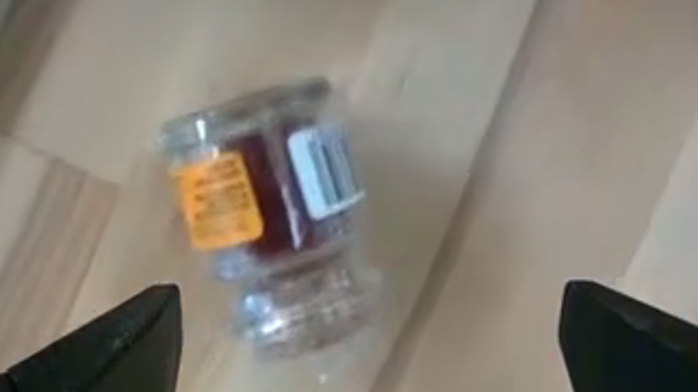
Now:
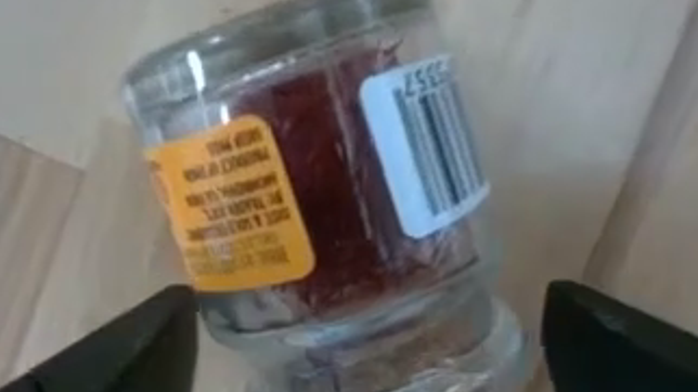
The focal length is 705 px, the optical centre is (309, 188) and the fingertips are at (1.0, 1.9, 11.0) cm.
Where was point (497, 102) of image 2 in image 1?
[382, 145]
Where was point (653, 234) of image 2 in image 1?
[483, 225]
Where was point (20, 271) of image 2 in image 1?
[76, 251]
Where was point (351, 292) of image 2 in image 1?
[281, 247]
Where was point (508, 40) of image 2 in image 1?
[390, 105]
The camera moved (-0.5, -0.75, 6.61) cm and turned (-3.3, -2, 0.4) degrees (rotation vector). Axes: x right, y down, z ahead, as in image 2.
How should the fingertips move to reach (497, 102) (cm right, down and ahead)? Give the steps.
Match in image 1: (382, 145)
Lens distortion: small
Corrected for the turn = (382, 145) rotated by (3.3, 2, -0.4) degrees = (407, 103)
Shift in x = 407 - 497 = -90 px
Pixels from centre = 407 - 309 = 98 px
Depth = (focal length * move right - pixels from centre * move ahead) / shift = (705 * (-0.5) - 98 * 6.61) / (-90) = (-352.5 - 647.78) / (-90) = -1000.28 / (-90) = 11.1 cm
Right of the camera = (x - centre x) * depth / focal length = (497 - 309) * 11.1 / 705 = 3.0 cm
Down from the camera = (y - centre y) * depth / focal length = (102 - 188) * 11.1 / 705 = -1.4 cm
From the fingertips = (right, down, depth) - fingertips = (3.0, -1.4, 11.1) - (1.0, 1.9, 11.0) = (2.0, -3.3, 0.1) cm
If I closed now, would that point be between the fingertips? no
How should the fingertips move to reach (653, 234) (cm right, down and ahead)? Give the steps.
Match in image 1: (483, 225)
Lens distortion: small
Corrected for the turn = (483, 225) rotated by (3.3, 2, -0.4) degrees = (509, 183)
Shift in x = 509 - 653 = -144 px
Pixels from centre = 509 - 309 = 200 px
Depth = (focal length * move right - pixels from centre * move ahead) / shift = (705 * (-0.5) - 200 * 6.61) / (-144) = (-352.5 - 1322) / (-144) = -1674.5 / (-144) = 11.6 cm
Right of the camera = (x - centre x) * depth / focal length = (653 - 309) * 11.6 / 705 = 5.7 cm
Down from the camera = (y - centre y) * depth / focal length = (234 - 188) * 11.6 / 705 = 0.8 cm
From the fingertips = (right, down, depth) - fingertips = (5.7, 0.8, 11.6) - (1.0, 1.9, 11.0) = (4.7, -1.1, 0.6) cm
If I closed now, would that point be between the fingertips? maybe
